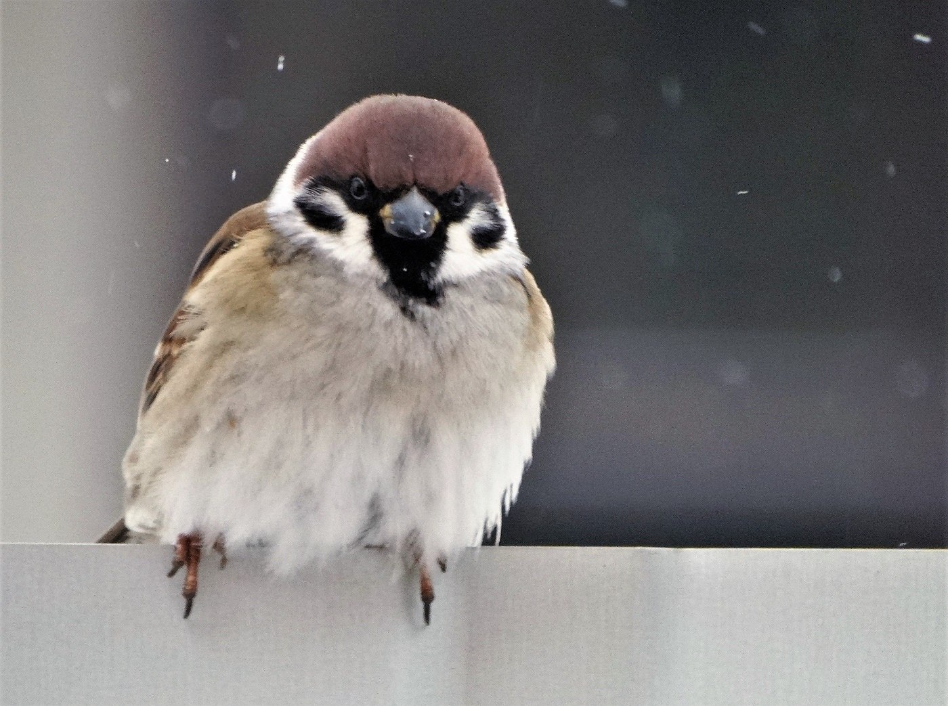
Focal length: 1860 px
Input: Checking: how far is the bird near column 350, row 360 from my camera right now?
Output: 19.8 centimeters.
